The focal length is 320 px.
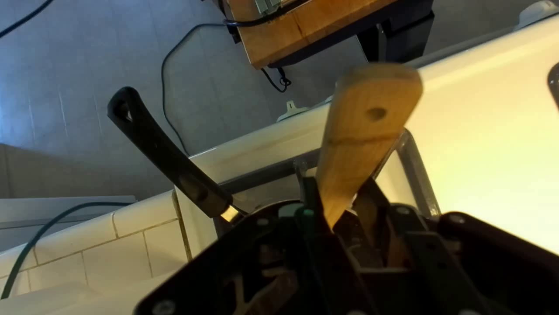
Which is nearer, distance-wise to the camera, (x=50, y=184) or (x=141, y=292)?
(x=141, y=292)

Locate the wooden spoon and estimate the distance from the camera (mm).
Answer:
(352, 150), 128 mm

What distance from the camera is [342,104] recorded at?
107 millimetres

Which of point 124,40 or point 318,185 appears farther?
point 124,40

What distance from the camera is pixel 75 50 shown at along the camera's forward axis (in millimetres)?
1914

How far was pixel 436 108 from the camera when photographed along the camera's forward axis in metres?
0.35

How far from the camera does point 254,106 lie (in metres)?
1.49

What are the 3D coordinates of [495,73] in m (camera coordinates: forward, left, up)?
(0.341, -0.227, 0.092)

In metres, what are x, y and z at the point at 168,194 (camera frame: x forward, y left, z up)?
(0.440, 0.156, -0.047)

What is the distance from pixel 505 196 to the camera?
33.3cm

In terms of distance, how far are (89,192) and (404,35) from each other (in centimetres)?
176.1

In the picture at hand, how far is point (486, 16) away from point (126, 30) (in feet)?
5.74

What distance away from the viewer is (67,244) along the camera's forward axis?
0.48 m

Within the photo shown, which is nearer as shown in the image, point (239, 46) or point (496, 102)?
point (496, 102)

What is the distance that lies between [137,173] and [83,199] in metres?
0.51

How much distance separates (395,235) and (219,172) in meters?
0.33

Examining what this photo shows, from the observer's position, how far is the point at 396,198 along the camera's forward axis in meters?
0.37

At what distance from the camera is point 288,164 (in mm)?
392
